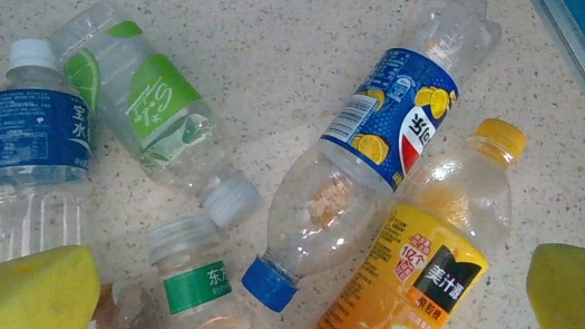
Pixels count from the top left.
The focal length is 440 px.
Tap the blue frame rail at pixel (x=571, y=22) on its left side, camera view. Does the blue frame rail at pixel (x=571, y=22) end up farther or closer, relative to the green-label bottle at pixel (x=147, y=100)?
farther
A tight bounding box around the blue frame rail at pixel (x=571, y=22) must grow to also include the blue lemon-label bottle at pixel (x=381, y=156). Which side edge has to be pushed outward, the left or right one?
left
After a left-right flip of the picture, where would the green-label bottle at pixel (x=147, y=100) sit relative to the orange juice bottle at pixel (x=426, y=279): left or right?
right
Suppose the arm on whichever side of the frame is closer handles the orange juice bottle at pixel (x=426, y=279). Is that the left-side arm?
no
